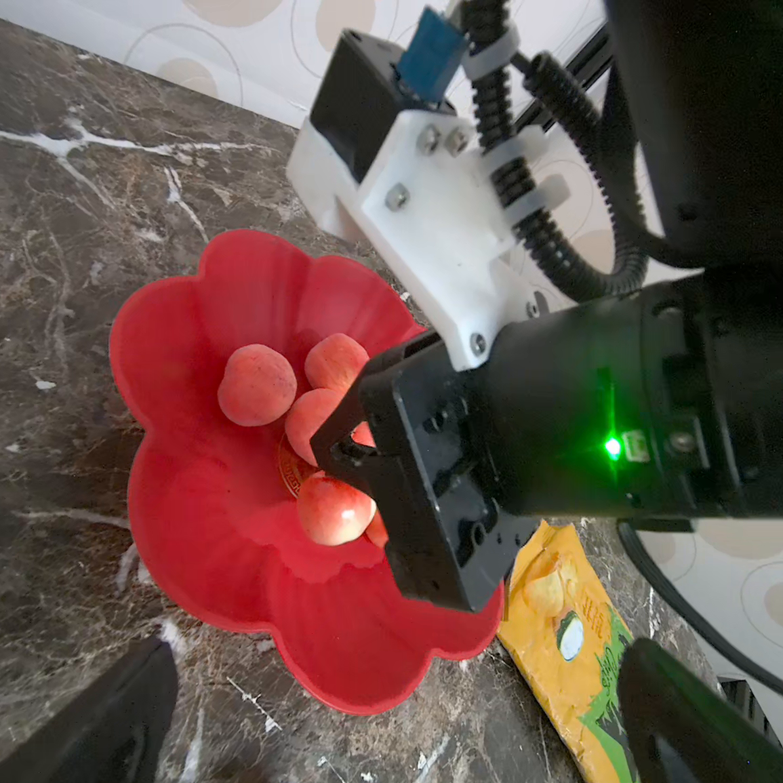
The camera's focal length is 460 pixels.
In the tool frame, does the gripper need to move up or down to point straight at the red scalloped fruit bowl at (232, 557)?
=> The gripper should go down.
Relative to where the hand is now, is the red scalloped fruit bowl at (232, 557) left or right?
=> That's left.
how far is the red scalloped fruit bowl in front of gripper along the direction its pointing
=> 96 mm forward.
